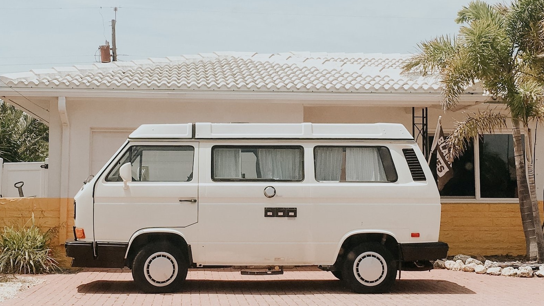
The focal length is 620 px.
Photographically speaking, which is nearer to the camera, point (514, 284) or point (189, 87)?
point (514, 284)

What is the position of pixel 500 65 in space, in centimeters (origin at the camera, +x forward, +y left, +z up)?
(1044, -383, 147)

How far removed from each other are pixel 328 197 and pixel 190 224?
5.98 ft

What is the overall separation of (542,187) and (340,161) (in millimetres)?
6122

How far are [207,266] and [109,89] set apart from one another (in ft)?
13.9

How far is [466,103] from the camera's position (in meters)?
11.5

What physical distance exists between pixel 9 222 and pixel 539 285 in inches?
340

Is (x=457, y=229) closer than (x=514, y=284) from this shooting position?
No

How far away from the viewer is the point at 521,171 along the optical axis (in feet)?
34.9

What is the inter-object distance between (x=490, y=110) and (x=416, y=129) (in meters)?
1.44

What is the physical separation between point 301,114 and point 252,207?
13.1 feet

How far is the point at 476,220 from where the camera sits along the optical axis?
12.0m

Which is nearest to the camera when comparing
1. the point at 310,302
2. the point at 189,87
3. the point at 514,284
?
the point at 310,302

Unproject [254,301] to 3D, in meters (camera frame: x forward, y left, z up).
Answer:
(7.65, 0.21, -1.83)

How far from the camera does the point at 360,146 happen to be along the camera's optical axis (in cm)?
842

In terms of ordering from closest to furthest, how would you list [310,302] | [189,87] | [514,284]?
[310,302] < [514,284] < [189,87]

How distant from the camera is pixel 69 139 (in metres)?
11.2

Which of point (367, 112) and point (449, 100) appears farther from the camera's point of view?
point (367, 112)

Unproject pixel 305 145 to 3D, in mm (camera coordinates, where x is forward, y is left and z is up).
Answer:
(8340, -451, 95)

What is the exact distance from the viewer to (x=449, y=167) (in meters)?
11.7

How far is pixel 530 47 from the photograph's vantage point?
34.4 feet

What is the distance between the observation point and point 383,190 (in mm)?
8201

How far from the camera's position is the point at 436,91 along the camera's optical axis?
37.3 feet
